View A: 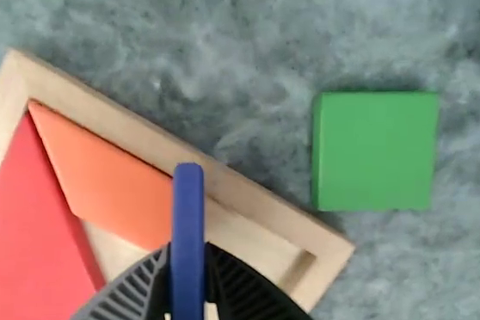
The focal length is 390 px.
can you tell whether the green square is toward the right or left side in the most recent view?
Right.
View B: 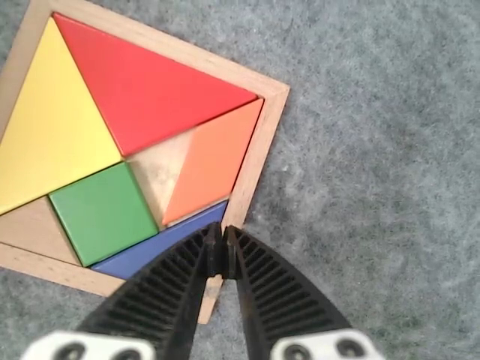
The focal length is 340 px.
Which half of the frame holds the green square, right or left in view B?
Left.
